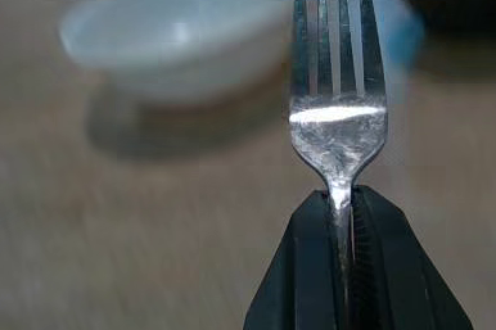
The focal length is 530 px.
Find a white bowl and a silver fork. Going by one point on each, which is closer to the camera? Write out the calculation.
White bowl: pixel (159, 32), depth: about 32.0 cm
Silver fork: pixel (337, 122), depth: about 12.9 cm
Comparison: 12.9 < 32.0
Answer: silver fork
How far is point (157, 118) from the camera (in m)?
0.264
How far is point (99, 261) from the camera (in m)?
0.195
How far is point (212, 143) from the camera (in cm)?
23.5
